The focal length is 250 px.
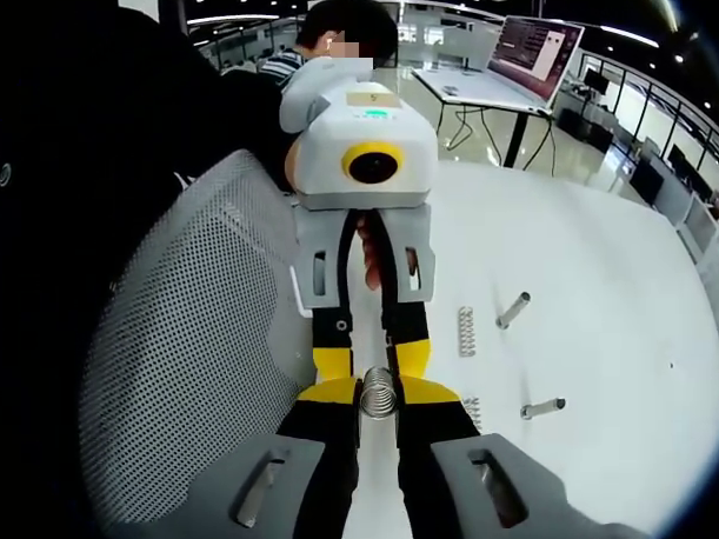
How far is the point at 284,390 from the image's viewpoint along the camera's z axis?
22.0cm

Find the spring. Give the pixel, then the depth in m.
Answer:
[379,397], 0.112 m

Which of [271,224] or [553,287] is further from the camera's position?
[553,287]

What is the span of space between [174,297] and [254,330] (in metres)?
0.08

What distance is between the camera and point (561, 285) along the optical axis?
0.854 ft

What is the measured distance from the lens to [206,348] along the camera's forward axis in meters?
0.15

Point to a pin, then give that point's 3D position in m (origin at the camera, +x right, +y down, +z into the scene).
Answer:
[513,310], at (0.151, 0.040, 0.209)

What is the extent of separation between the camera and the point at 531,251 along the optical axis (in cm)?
30.0

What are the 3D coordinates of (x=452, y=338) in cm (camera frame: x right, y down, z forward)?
(9.5, 7.1, 23.8)

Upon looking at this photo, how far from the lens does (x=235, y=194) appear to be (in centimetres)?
19.1

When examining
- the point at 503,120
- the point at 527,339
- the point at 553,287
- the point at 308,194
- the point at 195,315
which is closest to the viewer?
the point at 308,194

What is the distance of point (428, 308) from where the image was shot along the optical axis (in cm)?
26.1

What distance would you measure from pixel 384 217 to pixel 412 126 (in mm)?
63

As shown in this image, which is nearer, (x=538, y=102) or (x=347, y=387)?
(x=347, y=387)

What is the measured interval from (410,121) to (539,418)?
276 millimetres

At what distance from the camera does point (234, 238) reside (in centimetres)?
19.4

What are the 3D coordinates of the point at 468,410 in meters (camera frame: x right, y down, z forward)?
(0.101, 0.132, 0.189)

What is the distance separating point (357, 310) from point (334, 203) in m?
0.16

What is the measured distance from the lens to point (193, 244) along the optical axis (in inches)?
6.17
